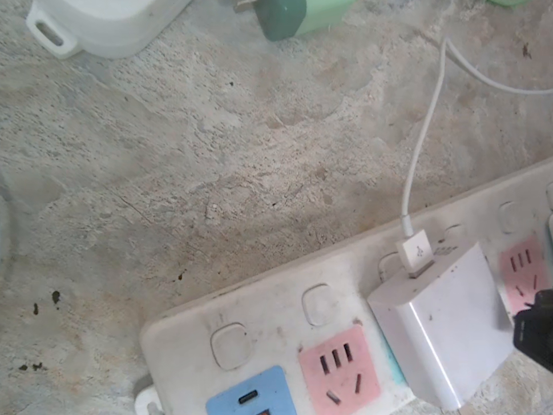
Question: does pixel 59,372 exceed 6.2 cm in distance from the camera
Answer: Yep

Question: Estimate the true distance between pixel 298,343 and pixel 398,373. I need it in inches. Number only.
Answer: 2.1

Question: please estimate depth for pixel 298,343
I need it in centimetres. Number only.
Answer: 15.3

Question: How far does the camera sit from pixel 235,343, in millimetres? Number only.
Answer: 145

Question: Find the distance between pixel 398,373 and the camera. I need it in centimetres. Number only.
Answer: 16.7

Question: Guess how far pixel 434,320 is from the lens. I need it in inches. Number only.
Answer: 6.1

